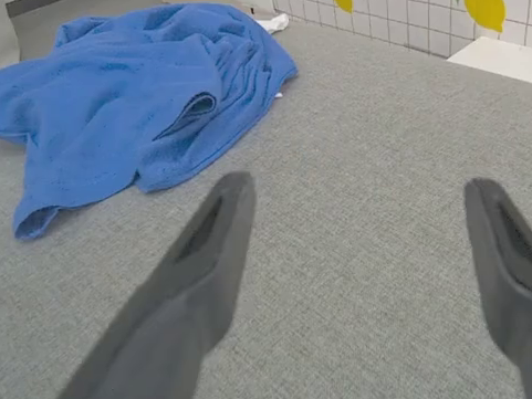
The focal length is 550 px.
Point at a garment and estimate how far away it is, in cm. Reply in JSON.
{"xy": [129, 98], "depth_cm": 34.9}
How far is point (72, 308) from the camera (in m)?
0.251
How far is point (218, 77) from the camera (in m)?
0.343
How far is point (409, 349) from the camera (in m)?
0.213
